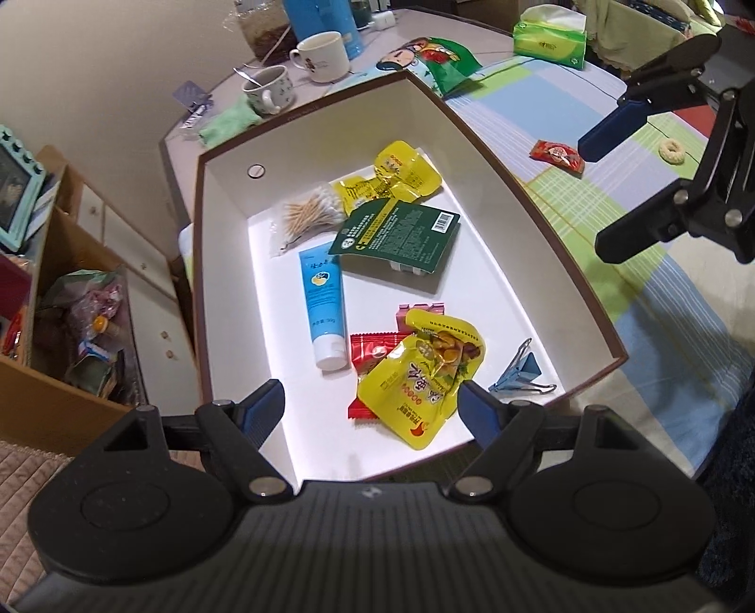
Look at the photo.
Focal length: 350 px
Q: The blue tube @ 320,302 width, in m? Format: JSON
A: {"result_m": 0.035}
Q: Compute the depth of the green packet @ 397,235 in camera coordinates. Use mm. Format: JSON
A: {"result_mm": 325}
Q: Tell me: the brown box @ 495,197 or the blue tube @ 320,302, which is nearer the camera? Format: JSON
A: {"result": "brown box"}
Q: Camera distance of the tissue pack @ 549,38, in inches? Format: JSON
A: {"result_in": 16.8}
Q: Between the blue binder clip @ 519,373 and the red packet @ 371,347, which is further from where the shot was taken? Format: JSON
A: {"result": "red packet"}
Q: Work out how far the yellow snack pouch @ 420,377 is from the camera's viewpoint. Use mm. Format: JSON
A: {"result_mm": 257}
